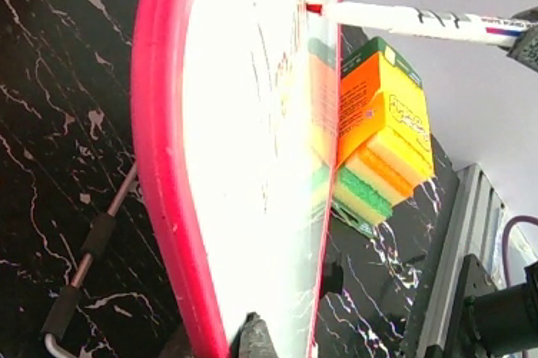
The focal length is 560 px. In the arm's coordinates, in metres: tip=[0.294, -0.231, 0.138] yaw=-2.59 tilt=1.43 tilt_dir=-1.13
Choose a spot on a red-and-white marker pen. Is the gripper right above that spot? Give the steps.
Red-and-white marker pen: at (389, 19)
Spot straight below the gripper: (218, 333)
Offset right in the picture: about 0.050 m
Offset up in the picture: about 0.135 m
Picture right, in the arm's axes = (cos(yaw), sin(yaw)) = (cos(-2.59), sin(-2.59)) = (-0.852, -0.524)
Picture up, in the arm's axes = (-sin(yaw), cos(yaw)) = (0.524, -0.852)
Move = offset right * picture right + offset up * picture up = 0.050 * (-0.852, -0.524) + 0.135 * (0.524, -0.852) = (0.028, -0.141) m
Target = tip + move = (0.294, -0.231) + (0.028, -0.141) = (0.322, -0.372) m
Length of the move = sqrt(0.028^2 + (-0.141)^2) = 0.144 m
Lined up (within 0.02 m)? 0.144 >= 0.02, so no
